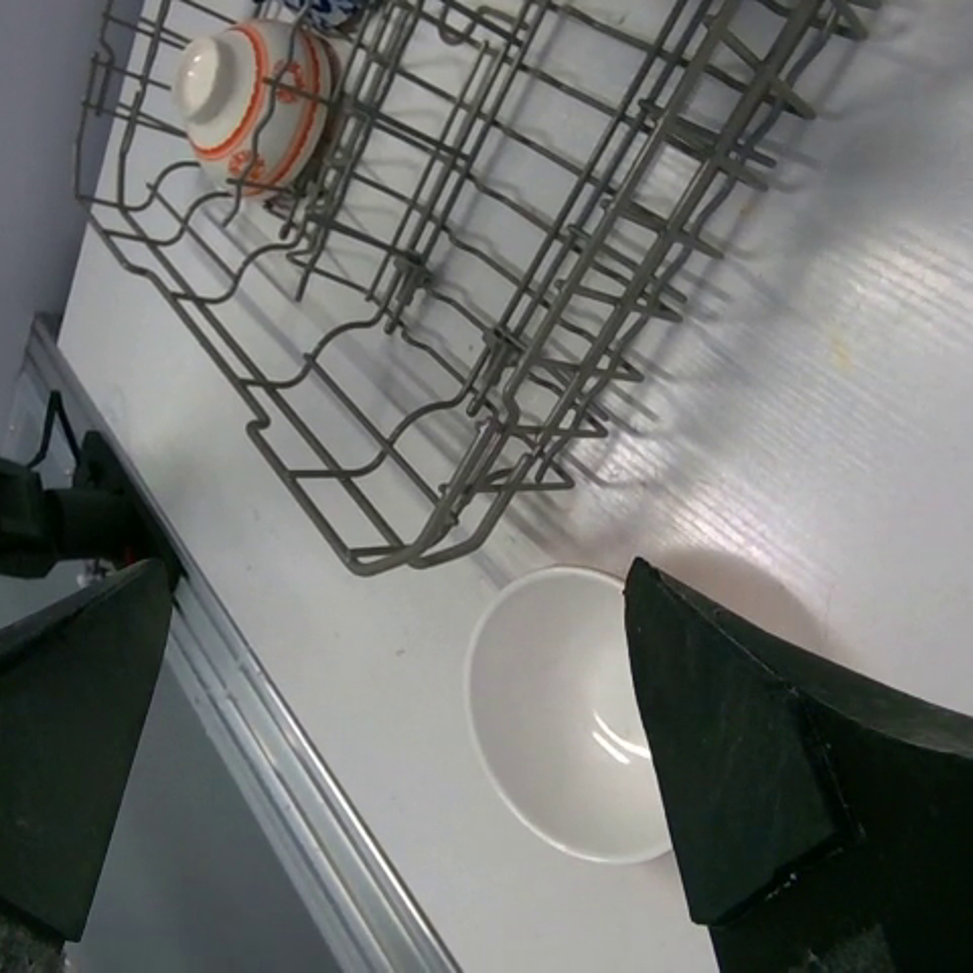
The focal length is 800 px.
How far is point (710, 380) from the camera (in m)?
0.333
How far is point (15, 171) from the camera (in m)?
0.751
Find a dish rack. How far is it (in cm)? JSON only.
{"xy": [426, 319], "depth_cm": 44.7}
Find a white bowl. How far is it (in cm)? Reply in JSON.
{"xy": [556, 724], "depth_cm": 36.7}
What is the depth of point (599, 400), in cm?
37.0
